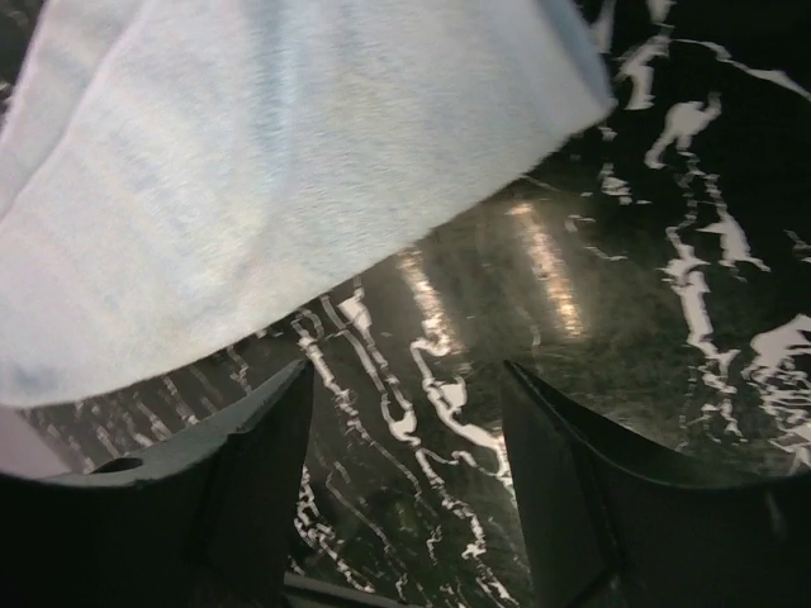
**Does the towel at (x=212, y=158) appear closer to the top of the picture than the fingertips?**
yes

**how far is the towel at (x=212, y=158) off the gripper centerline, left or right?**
9.0 cm to the left

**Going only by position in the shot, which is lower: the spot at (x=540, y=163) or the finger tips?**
the finger tips

